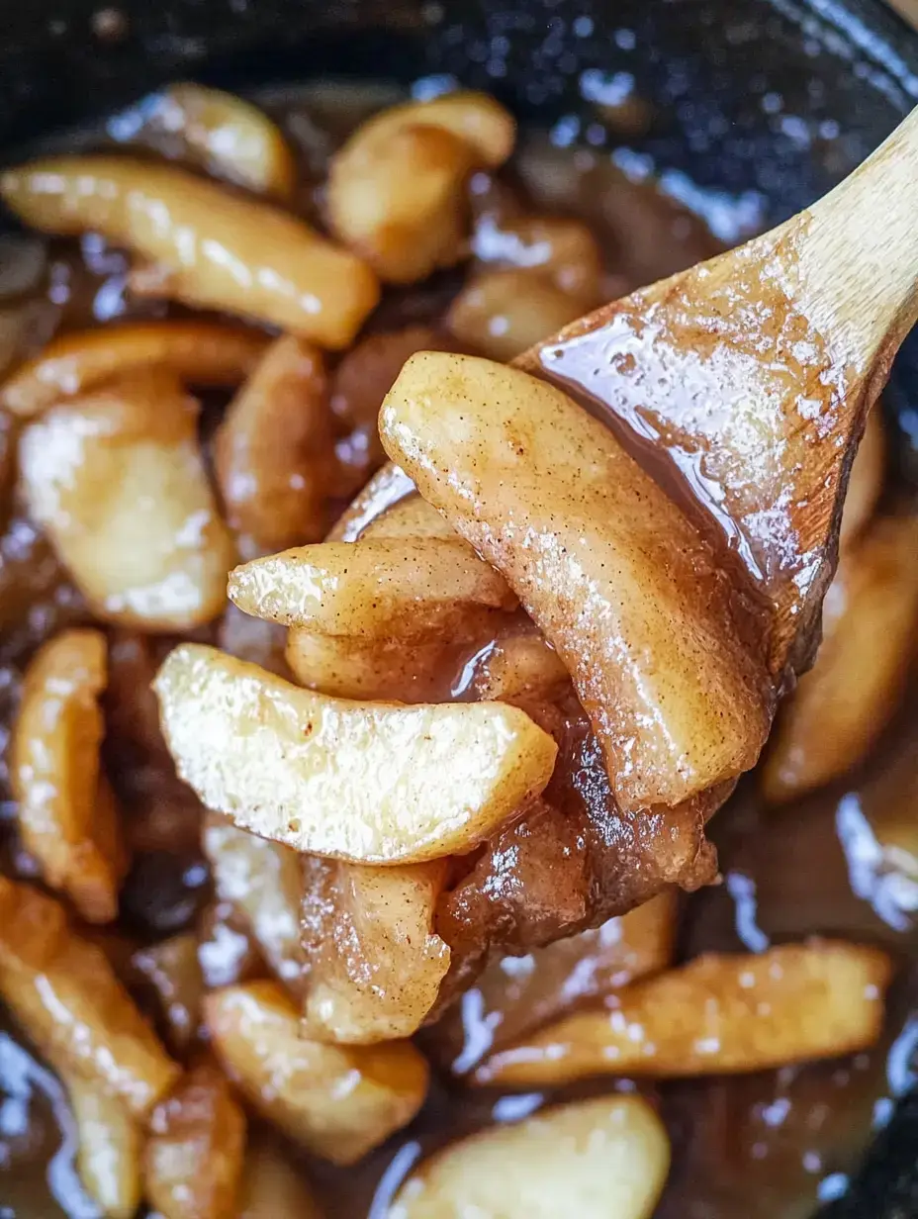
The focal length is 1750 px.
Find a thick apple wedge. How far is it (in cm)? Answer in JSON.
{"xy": [589, 568], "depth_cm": 21.1}
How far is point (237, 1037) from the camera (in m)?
0.273
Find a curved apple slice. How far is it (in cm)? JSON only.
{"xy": [347, 761], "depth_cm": 21.9}
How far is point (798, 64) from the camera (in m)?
0.283
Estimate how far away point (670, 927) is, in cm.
28.5
